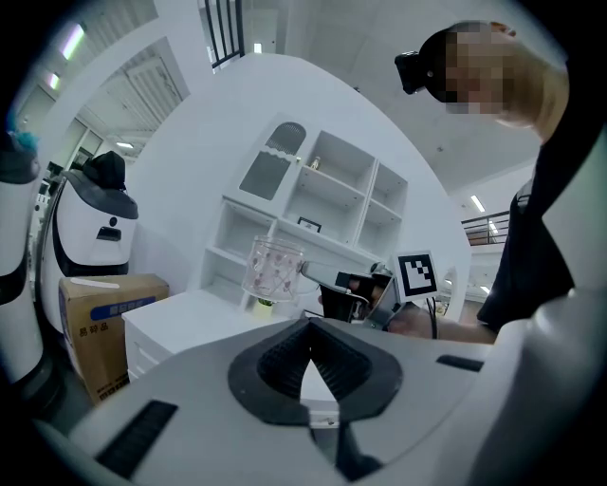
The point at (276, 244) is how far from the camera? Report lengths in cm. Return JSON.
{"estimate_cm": 20.0}
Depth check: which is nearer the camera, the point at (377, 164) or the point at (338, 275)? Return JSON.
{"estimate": "point at (338, 275)"}
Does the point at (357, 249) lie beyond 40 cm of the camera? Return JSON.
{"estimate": true}
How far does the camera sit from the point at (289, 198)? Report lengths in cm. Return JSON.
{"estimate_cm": 78.8}
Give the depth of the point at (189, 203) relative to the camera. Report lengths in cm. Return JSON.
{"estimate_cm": 80.8}
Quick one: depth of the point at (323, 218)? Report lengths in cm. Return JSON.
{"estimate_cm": 94.2}
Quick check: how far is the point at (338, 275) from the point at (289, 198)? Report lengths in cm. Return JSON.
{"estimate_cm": 68.3}
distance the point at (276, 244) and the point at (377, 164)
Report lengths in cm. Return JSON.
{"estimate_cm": 92.1}
